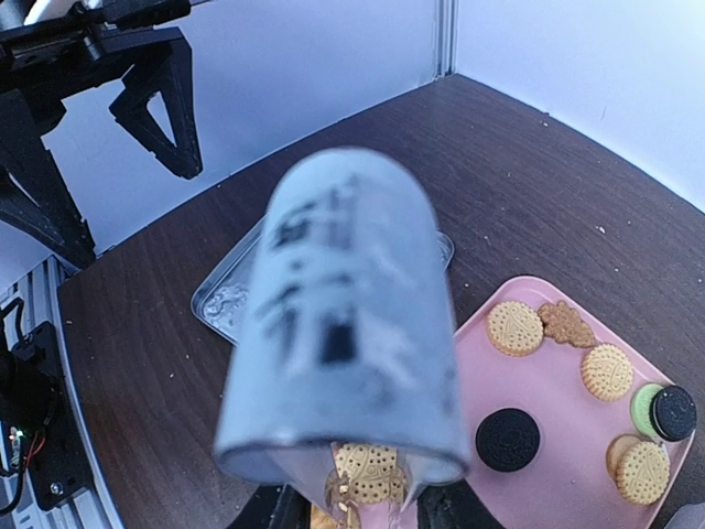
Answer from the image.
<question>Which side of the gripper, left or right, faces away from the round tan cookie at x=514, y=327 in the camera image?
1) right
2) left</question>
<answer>2)</answer>
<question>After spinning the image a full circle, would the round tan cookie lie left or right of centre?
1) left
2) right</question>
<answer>2)</answer>
